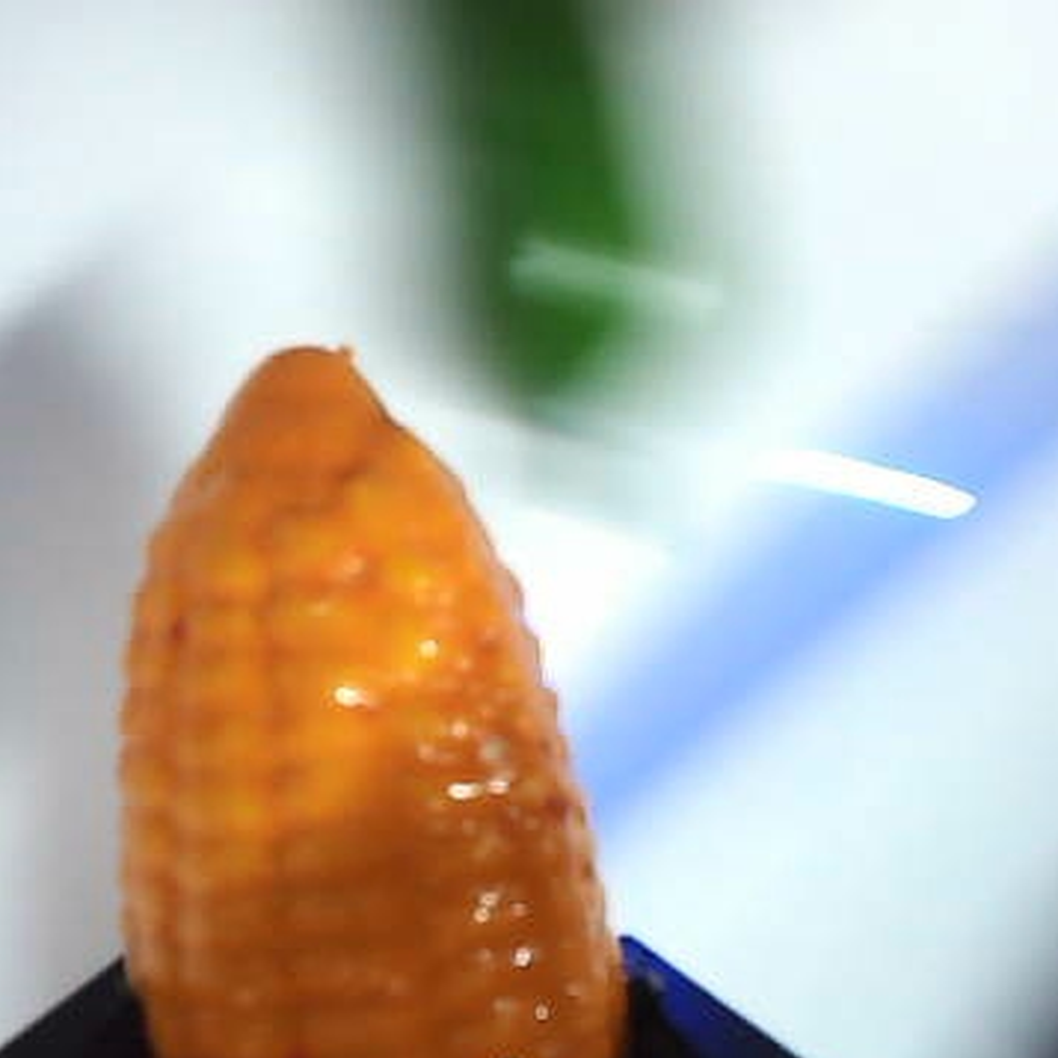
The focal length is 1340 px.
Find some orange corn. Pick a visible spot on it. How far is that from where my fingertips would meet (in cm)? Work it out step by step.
Where the fingertips would meet: pixel (389, 984), depth ≈ 13.3 cm
Orange corn: pixel (363, 982), depth ≈ 10.2 cm
Ahead = object depth − fingertip depth = 10.2 − 13.3 = -3.1 cm
Right of the fingertips ≈ -0.2 cm
Down from the fingertips ≈ -0.7 cm
Distance = √(ahead² + right² + down²) = √((-3.1)² + (-0.2)² + (-0.7)²) = 3.2 cm
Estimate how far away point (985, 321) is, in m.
0.217
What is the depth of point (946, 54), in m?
0.197
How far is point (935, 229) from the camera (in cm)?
20.7
